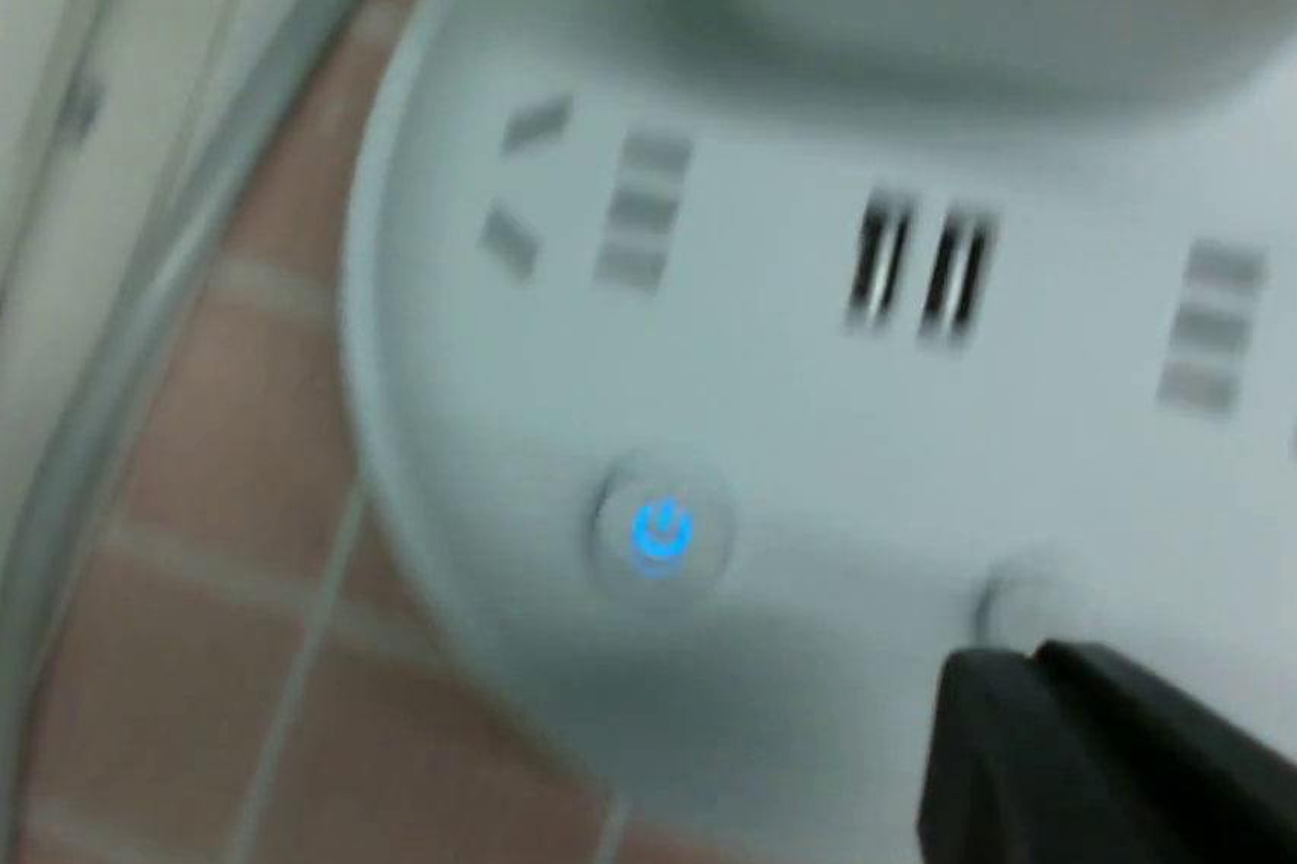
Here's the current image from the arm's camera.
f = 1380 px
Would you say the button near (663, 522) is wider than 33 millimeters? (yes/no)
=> no
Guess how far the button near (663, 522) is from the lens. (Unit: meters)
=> 0.15
